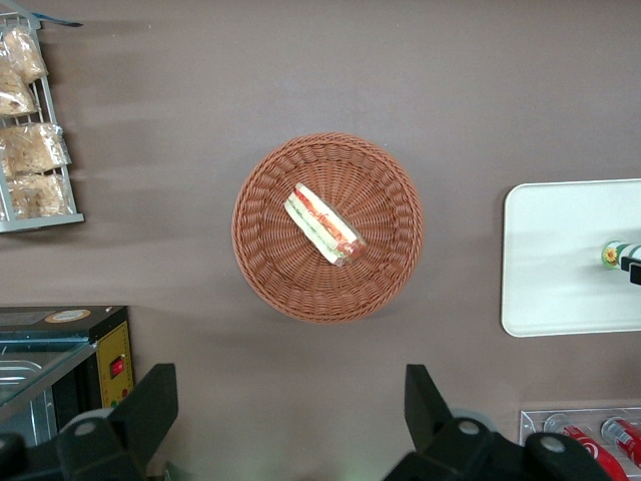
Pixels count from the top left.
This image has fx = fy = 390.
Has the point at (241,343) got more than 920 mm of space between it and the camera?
No.
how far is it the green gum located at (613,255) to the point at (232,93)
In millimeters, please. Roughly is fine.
About 643 mm.
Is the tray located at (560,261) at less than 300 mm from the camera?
No.
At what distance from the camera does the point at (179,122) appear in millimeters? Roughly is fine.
About 593 mm.
